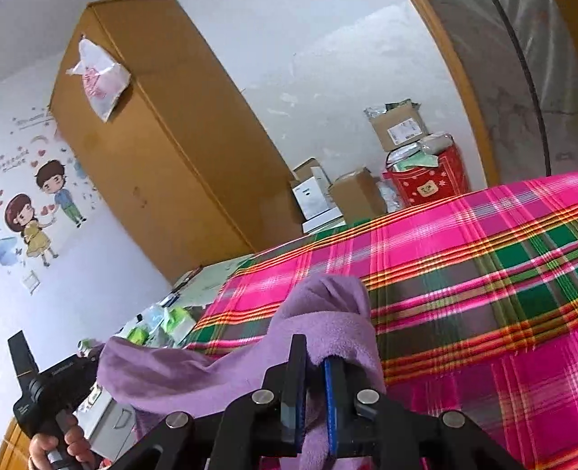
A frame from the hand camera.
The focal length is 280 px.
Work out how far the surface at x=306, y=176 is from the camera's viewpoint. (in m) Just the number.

1.405

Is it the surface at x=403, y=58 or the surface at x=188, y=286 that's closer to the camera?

surface at x=403, y=58

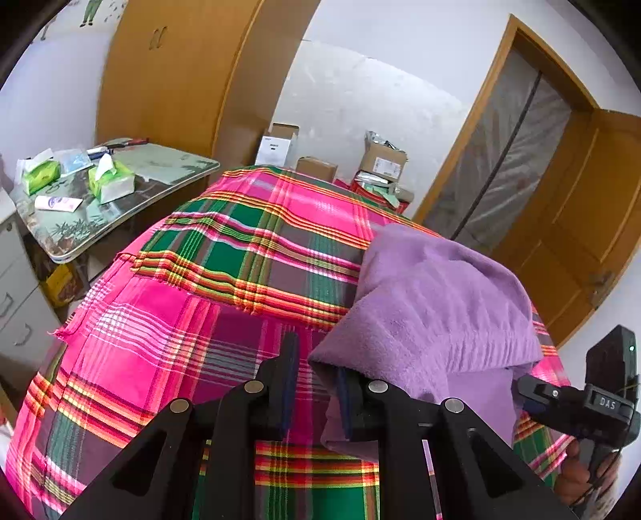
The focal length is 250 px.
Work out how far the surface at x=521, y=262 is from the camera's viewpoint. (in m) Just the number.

1.245

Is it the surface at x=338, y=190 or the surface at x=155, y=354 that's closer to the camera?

surface at x=155, y=354

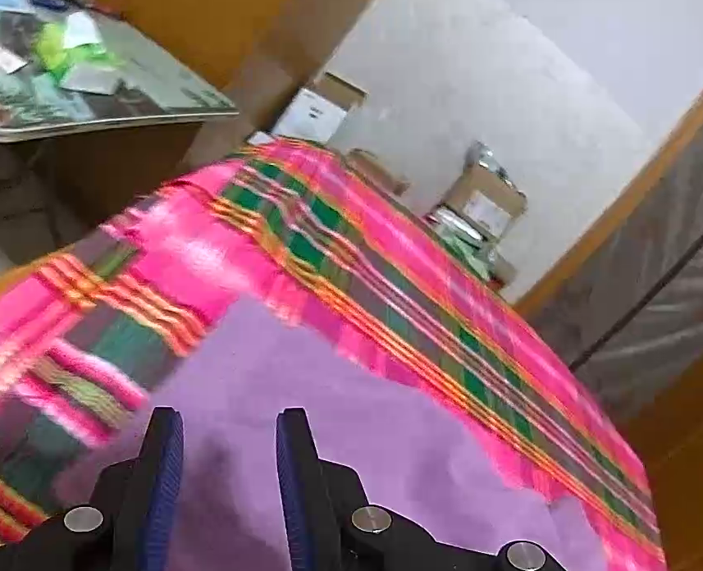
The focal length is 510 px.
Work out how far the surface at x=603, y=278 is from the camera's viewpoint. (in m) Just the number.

1.750

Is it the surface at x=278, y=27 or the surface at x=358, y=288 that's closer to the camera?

surface at x=358, y=288

